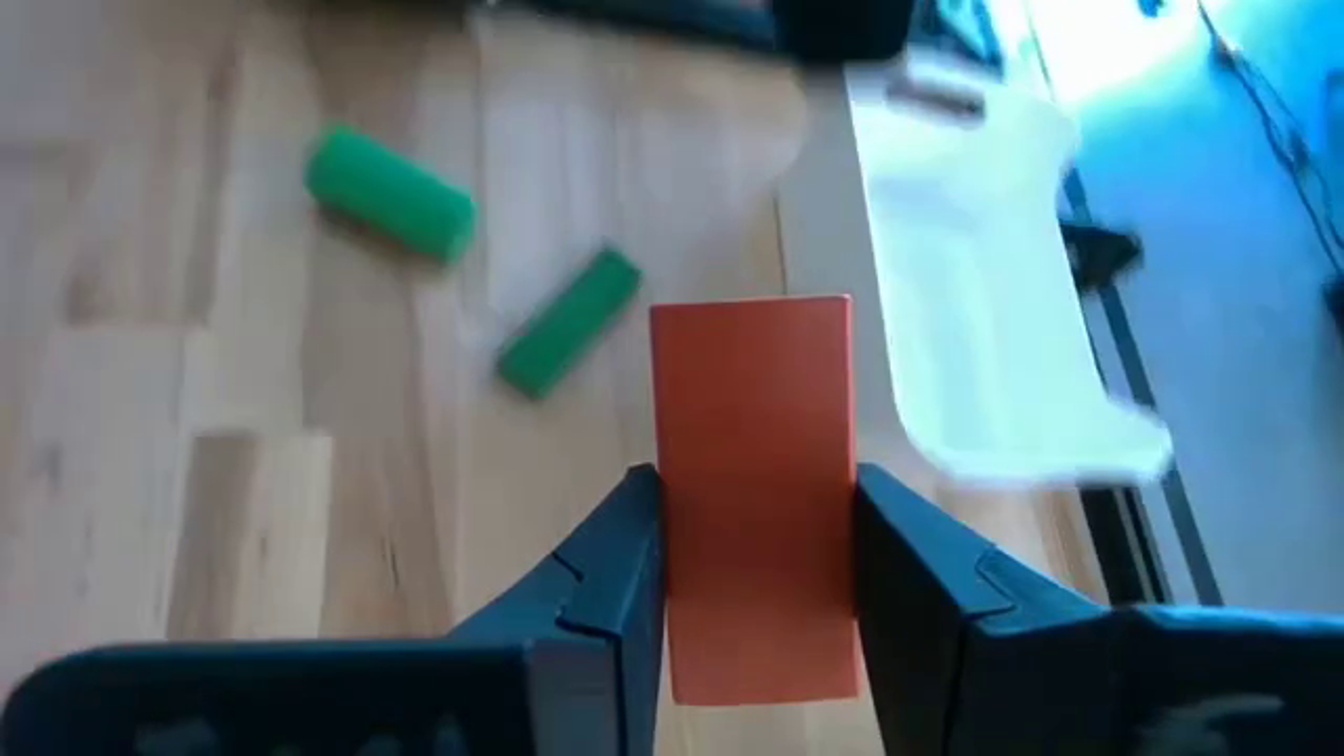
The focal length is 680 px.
First claim: the red-orange bar is closer to the camera than the green block at (561,328). Second claim: the green block at (561,328) is closer to the camera than the red-orange bar. Which should be rejected, the second claim or the first claim?
(A) the second claim
(B) the first claim
Answer: A
In a depth map coloured red for near and blue for far, would the green block at (561,328) be redder than the red-orange bar?
(A) no
(B) yes
Answer: A
